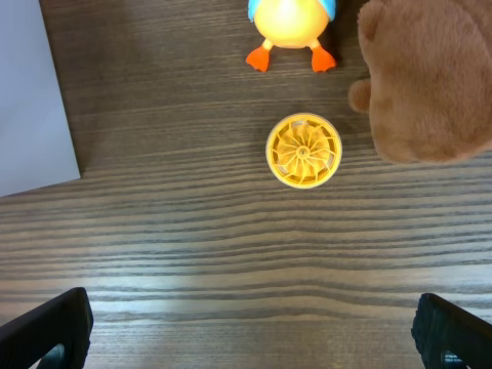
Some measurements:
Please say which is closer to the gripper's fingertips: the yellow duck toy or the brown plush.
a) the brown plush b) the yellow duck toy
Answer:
a
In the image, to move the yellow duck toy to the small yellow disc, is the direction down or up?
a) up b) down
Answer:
b
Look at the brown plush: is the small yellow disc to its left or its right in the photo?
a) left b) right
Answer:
a
